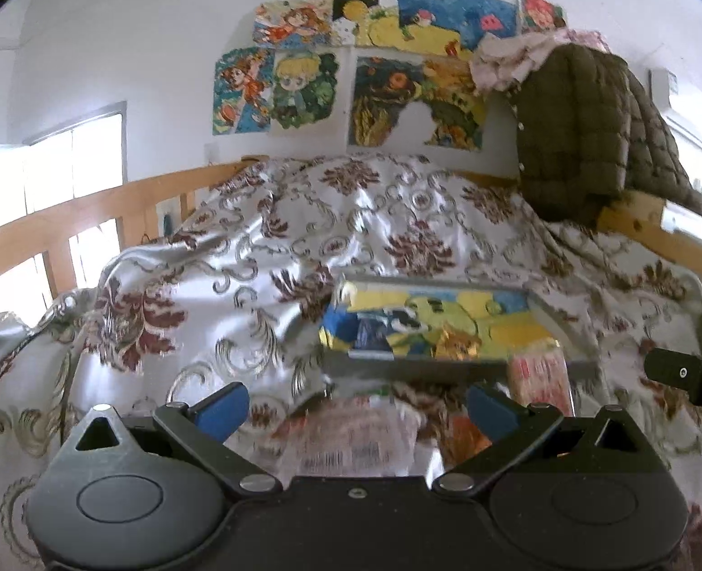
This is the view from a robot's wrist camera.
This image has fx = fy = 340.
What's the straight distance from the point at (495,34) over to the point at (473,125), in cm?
44.6 cm
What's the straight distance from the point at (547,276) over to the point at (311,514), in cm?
78.8 cm
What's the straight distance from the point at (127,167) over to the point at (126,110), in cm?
28.2 cm
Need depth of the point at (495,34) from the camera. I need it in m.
1.017 m
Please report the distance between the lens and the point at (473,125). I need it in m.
1.189 m
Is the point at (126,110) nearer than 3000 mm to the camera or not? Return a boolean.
true
